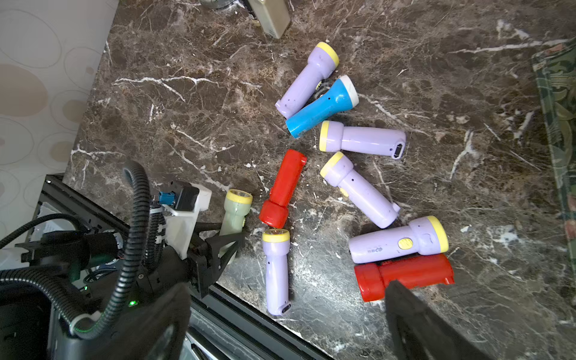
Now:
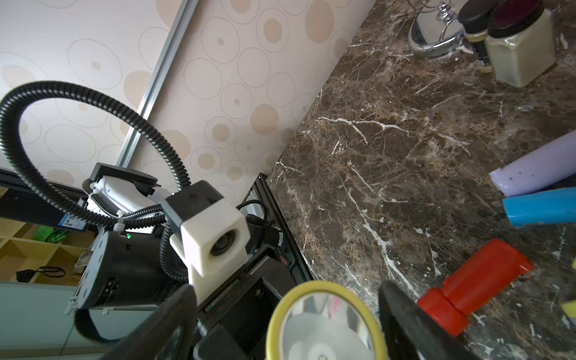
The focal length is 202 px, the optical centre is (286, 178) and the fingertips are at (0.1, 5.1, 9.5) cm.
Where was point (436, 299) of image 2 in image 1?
[268, 207]
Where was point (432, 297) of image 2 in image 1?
[266, 207]
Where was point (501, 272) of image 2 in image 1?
[294, 170]
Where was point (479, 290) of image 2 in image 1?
[288, 187]
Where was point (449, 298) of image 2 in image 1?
[275, 201]
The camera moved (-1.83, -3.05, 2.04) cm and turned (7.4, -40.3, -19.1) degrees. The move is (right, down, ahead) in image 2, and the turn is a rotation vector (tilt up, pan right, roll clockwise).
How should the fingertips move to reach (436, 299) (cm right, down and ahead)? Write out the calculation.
Same point in image 1: (268, 207)
Lens distortion: small, but non-square pixels can throw off triangulation
Depth ~ 24.7 cm
Right of the camera ~ 18.4 cm
Down from the camera ~ 13.9 cm
Offset = (right, down, depth) - fingertips = (18.4, 13.9, 24.7) - (0.1, 5.1, 9.5) = (18.3, 8.8, 15.2) cm
Would the fingertips close on that exact spot? no
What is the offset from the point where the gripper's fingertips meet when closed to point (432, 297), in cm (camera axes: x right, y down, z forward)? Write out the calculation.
Same point in image 1: (266, 207)
Lens distortion: small, but non-square pixels can throw off triangulation
Depth ~ 25.2 cm
Right of the camera ~ 18.2 cm
Down from the camera ~ 13.9 cm
Offset = (right, down, depth) - fingertips = (18.2, 13.9, 25.2) - (0.1, 5.1, 9.5) = (18.1, 8.8, 15.7) cm
Would the fingertips close on that exact spot? no
